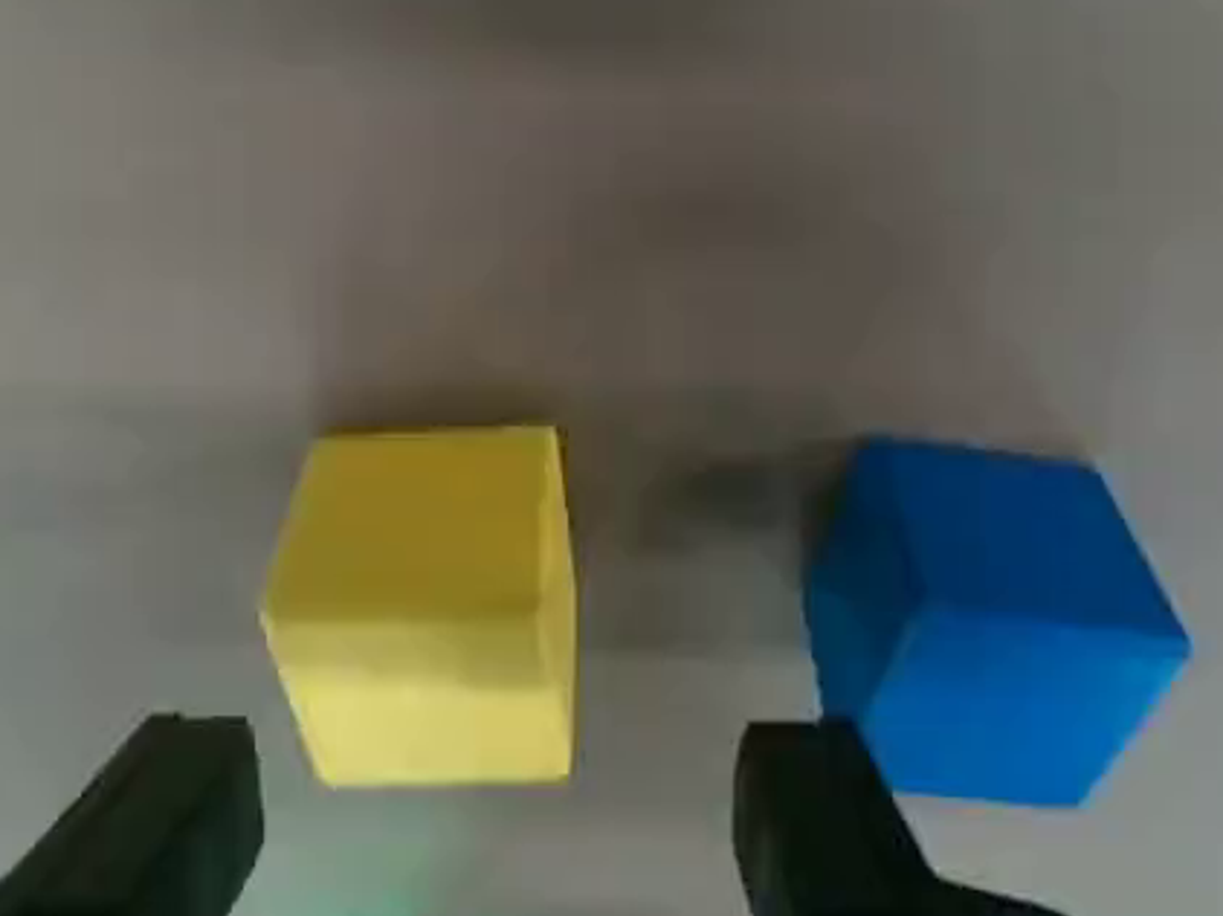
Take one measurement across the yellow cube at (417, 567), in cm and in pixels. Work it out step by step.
Real size ≈ 6.5 cm
Edges: (413, 433), (424, 783)
Size in pixels = √((424 - 413)² + (783 - 433)²) = 350 px
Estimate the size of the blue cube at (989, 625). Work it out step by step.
Real size ≈ 7.3 cm
Edges: (807, 605), (1190, 647)
Size in pixels = √((1190 - 807)² + (647 - 605)²) = 385 px
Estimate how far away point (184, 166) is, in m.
0.190
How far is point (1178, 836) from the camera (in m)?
0.298
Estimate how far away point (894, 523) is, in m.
0.200
